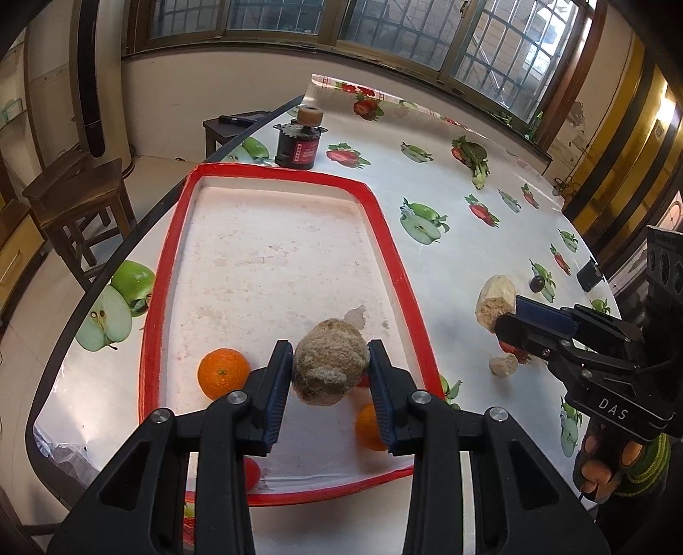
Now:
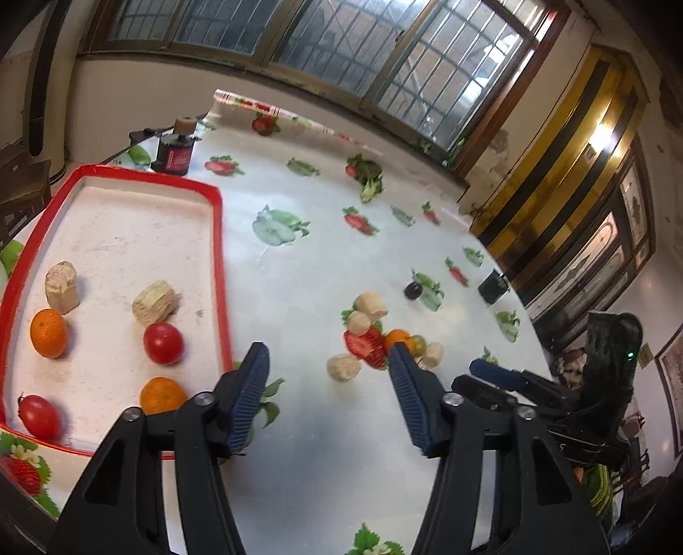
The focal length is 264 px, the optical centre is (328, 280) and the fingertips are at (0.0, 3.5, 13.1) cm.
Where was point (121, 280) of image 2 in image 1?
[294, 296]
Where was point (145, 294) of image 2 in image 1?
[327, 311]
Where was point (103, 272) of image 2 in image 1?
[268, 289]
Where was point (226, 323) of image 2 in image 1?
[424, 337]
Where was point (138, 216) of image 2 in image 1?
[285, 219]
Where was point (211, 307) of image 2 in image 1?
[394, 316]
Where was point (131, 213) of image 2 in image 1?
[275, 216]
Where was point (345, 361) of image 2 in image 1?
[506, 359]
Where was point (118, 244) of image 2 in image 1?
[276, 254]
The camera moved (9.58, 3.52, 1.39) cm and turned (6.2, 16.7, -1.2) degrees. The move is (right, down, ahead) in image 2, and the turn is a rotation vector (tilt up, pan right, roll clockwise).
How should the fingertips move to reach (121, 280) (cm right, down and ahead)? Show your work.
Same point in image 1: (294, 296)
Lens distortion: too large to triangulate
Depth ~ 18.3 cm
Right of the camera ~ -18.6 cm
Down from the camera ~ 0.0 cm
Offset = (right, down, depth) - fingertips = (-18.6, 0.0, 18.3) - (0.0, 3.5, 13.1) = (-18.6, -3.5, 5.2) cm
Is that point where the fingertips would close? no
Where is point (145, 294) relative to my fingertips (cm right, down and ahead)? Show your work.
Same point in image 1: (327, 311)
Lens distortion: too large to triangulate
Depth ~ 16.8 cm
Right of the camera ~ -14.2 cm
Down from the camera ~ 1.1 cm
Offset = (right, down, depth) - fingertips = (-14.2, 1.1, 16.8) - (0.0, 3.5, 13.1) = (-14.2, -2.4, 3.7) cm
Is that point where the fingertips would close? no
